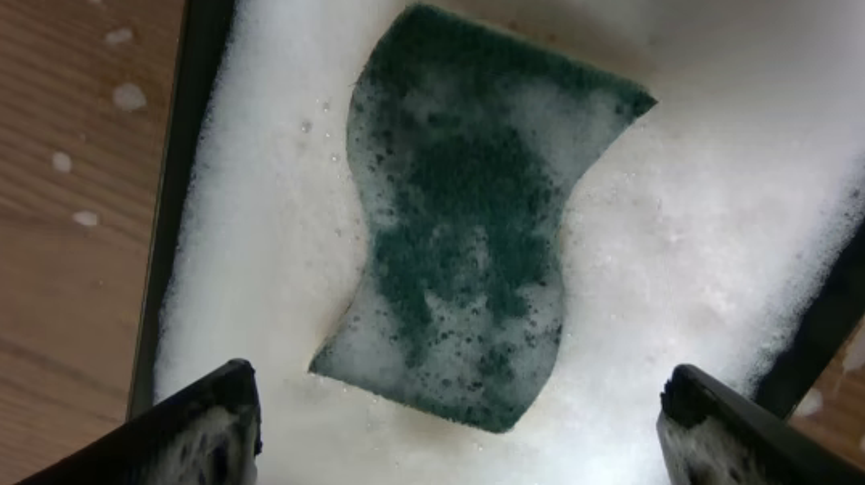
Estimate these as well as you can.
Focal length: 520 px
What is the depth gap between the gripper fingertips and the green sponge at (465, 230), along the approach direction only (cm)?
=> about 6.4 centimeters
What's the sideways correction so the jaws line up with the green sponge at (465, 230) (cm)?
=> right 0.2 centimeters
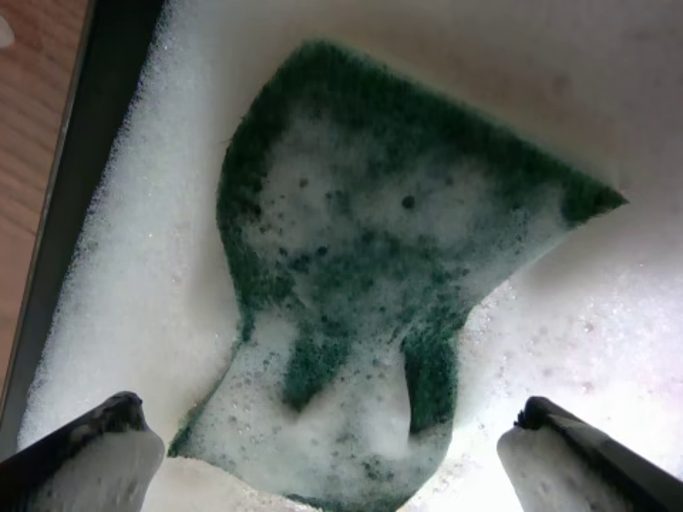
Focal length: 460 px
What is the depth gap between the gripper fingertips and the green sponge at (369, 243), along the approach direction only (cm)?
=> about 2.7 centimeters
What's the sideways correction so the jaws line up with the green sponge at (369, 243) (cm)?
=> right 1.0 centimeters
